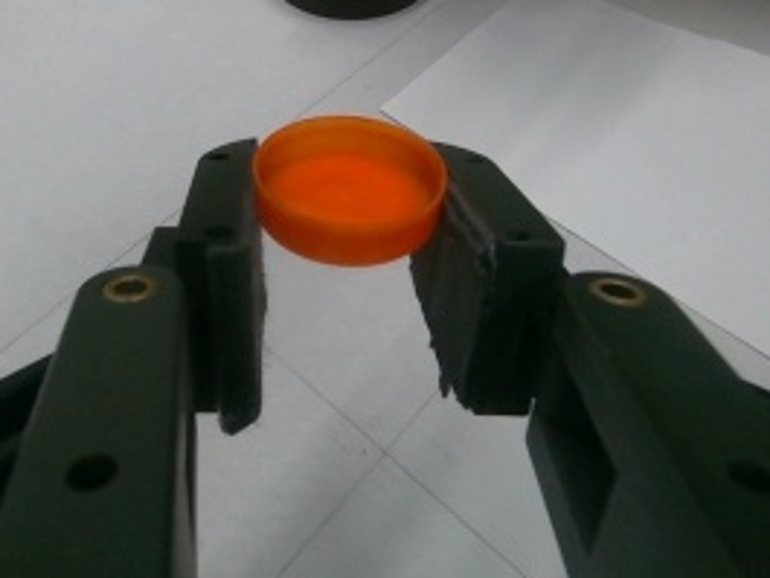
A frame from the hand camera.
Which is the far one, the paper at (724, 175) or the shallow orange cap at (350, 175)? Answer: The paper
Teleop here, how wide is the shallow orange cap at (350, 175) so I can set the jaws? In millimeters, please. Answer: 30 millimeters
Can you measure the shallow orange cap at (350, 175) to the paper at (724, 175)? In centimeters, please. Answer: 15 centimeters
